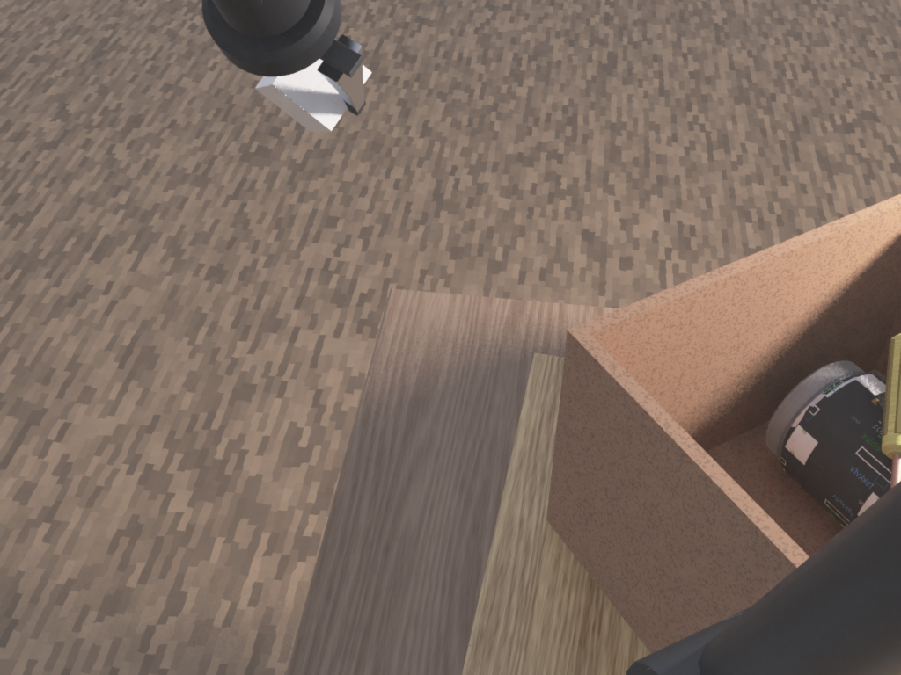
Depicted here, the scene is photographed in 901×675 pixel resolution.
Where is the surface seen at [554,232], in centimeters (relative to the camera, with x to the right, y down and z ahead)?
(20.6, -20.8, 197.0)

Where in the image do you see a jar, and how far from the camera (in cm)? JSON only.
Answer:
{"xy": [834, 439], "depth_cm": 60.7}

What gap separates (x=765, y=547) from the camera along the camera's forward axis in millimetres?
443

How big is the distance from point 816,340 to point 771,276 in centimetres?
10.5

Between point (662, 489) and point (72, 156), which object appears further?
point (72, 156)

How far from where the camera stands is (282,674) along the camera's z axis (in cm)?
128.7

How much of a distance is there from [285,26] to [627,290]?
1.381m

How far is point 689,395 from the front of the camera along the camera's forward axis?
631mm

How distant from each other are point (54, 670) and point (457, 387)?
0.853 m

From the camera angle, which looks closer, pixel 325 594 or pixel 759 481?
pixel 325 594

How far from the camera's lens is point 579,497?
59.7 centimetres

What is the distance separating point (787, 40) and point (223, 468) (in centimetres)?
185.8

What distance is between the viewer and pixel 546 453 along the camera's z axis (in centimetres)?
69.4

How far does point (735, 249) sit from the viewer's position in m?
1.932

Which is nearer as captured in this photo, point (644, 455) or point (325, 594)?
point (644, 455)

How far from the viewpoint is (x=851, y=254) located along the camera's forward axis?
24.64 inches

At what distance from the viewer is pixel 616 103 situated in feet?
7.649

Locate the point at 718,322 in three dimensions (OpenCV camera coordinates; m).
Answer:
(0.160, -0.009, 0.595)
